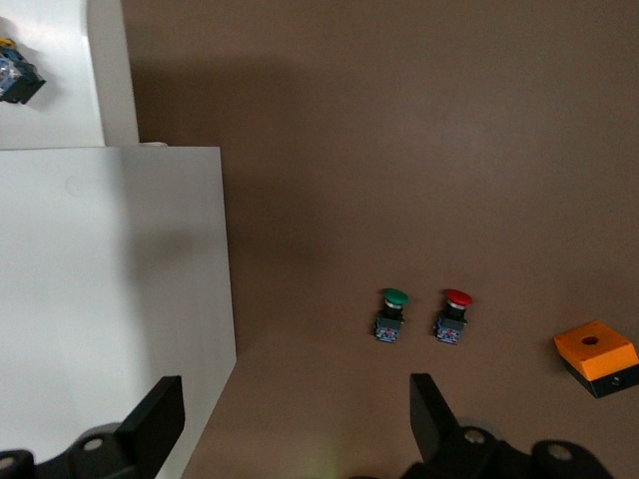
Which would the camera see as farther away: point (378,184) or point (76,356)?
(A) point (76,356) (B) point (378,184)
(B) point (378,184)
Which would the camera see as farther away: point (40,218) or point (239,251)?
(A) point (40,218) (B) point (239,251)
(B) point (239,251)
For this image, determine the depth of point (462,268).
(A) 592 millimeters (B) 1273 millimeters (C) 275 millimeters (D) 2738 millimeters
(A) 592 millimeters
